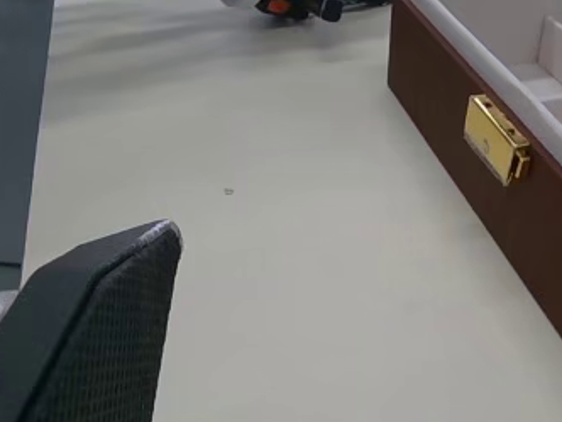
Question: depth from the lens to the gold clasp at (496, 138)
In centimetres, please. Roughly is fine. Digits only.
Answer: 21

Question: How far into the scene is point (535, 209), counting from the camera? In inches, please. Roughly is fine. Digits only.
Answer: 8

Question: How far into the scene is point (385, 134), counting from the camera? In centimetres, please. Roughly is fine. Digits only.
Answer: 30

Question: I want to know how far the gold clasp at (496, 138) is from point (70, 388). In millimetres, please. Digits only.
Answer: 178

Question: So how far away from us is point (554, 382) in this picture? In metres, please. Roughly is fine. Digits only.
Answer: 0.19

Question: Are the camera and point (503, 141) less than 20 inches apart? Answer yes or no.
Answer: yes

